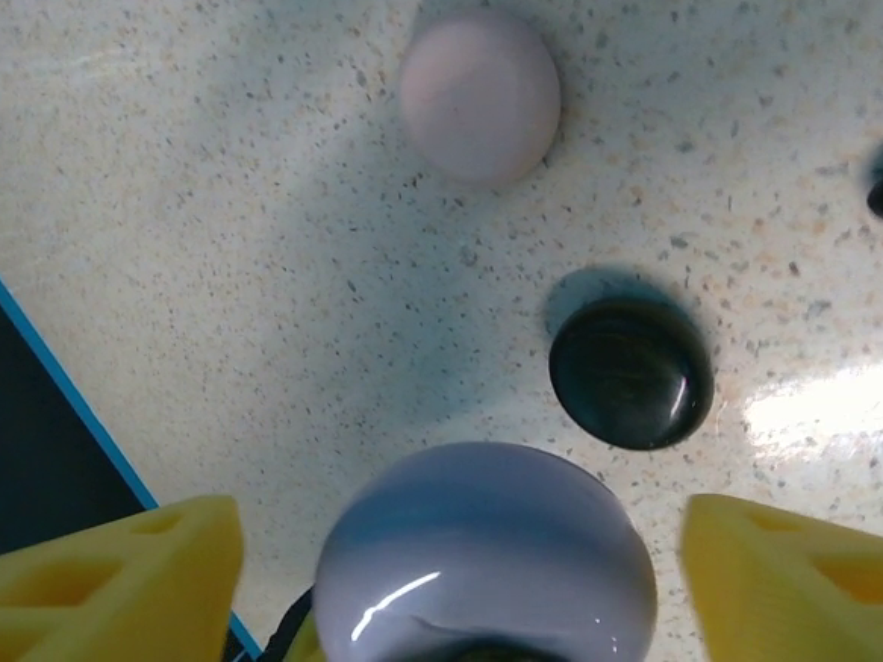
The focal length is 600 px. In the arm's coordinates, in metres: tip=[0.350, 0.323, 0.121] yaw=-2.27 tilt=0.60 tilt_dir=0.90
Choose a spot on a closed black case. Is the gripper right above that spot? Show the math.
Closed black case: at (632, 374)
Going straight down, the gripper lands at: (460, 524)
Gap right in the image ≈ -0.001 m
Gap up in the image ≈ -0.023 m, ignoring height (the point only appears above the landing spot because of the viewpoint)
Image right, in the arm's axes = (cos(yaw), sin(yaw)) = (cos(-2.27), sin(-2.27)) = (-0.644, -0.765)
Image up, in the arm's axes = (-sin(yaw), cos(yaw)) = (0.765, -0.644)
Move = gap right × image right + gap up × image up = -0.001 × (-0.644, -0.765) + (-0.023) × (0.765, -0.644) = (-0.017, 0.016) m
Target = tip + move = (0.350, 0.323) + (-0.017, 0.016) = (0.333, 0.339) m
Distance to move = √((-0.017)² + 0.016²) = 0.023 m
Lined up (within 0.02 m)? 0.023 ≥ 0.02, so no
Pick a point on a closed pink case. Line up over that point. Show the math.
Closed pink case: at (480, 94)
Going straight down, the gripper lands at: (460, 524)
Gap right in the image ≈ -0.052 m, ignoring height (the point only appears right of the landing spot because of the viewpoint)
Gap up in the image ≈ 0.051 m
Image right, in the arm's axes = (cos(yaw), sin(yaw)) = (cos(-2.27), sin(-2.27)) = (-0.644, -0.765)
Image up, in the arm's axes = (-sin(yaw), cos(yaw)) = (0.765, -0.644)
Move = gap right × image right + gap up × image up = -0.052 × (-0.644, -0.765) + 0.051 × (0.765, -0.644) = (0.073, 0.007) m
Target = tip + move = (0.350, 0.323) + (0.073, 0.007) = (0.423, 0.330) m
Distance to move = √(0.073² + 0.007²) = 0.073 m
Lined up already (within 0.02 m)? 0.073 ≥ 0.02, so no
